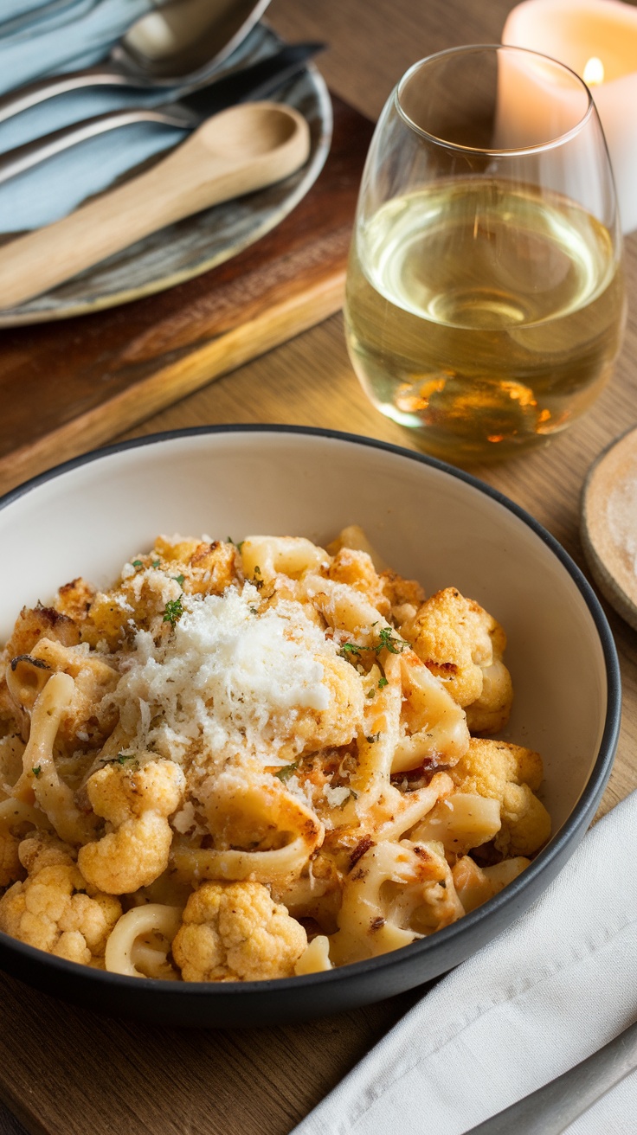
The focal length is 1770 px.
Q: From where this photo was taken, how far away is the stemless wine glass at <485, 253>? (in metres)
A: 0.515 m
Q: Ignore everything else; how wide is the stemless wine glass at <485, 253>? (in metres)
A: 0.079 m
Q: Please tell me how long the stemless wine glass at <485, 253> is. (in metres)
A: 0.122 m
